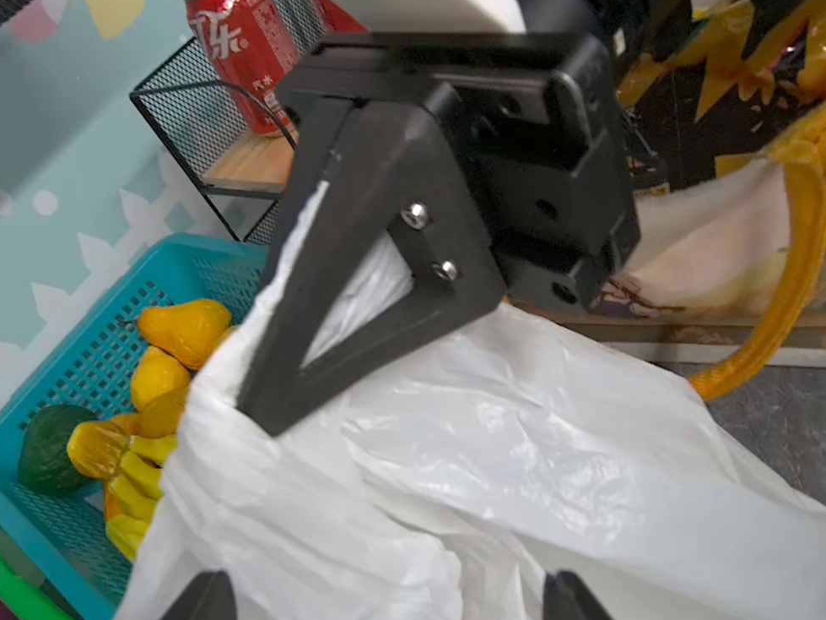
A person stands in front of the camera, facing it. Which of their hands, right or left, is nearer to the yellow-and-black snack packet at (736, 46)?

left

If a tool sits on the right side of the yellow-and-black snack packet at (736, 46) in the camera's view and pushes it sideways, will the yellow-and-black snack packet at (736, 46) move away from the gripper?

no

